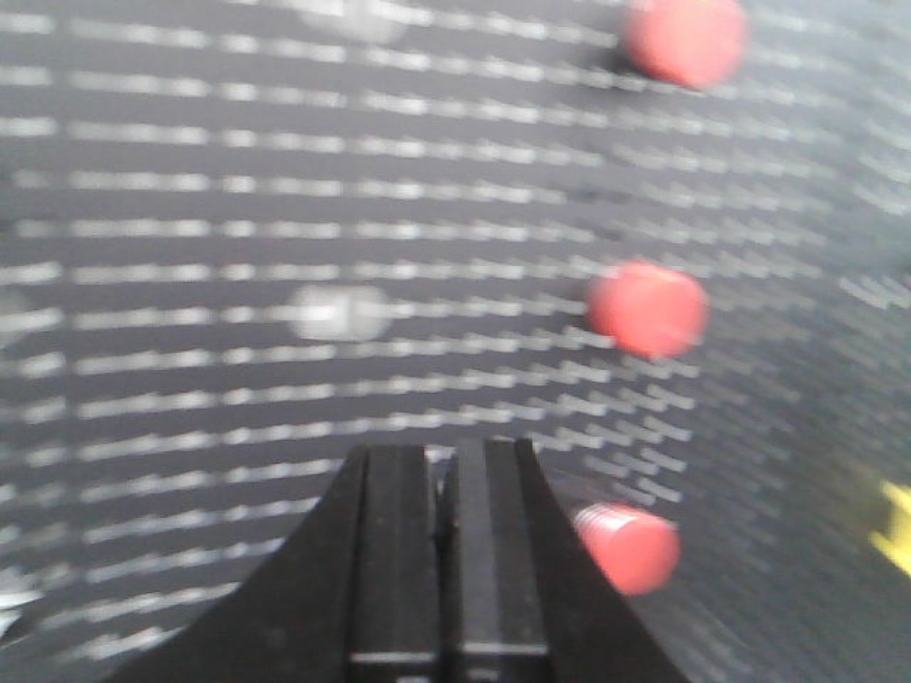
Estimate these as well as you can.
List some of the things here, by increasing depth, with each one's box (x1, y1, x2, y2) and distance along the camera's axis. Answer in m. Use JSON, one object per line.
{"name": "red round plastic cap", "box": [626, 0, 749, 88], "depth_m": 0.286}
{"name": "red round plastic cap", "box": [588, 262, 709, 359], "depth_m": 0.299}
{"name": "red round plastic cap", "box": [575, 505, 680, 595], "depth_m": 0.313}
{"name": "yellow plastic object", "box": [870, 482, 911, 576], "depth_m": 0.433}

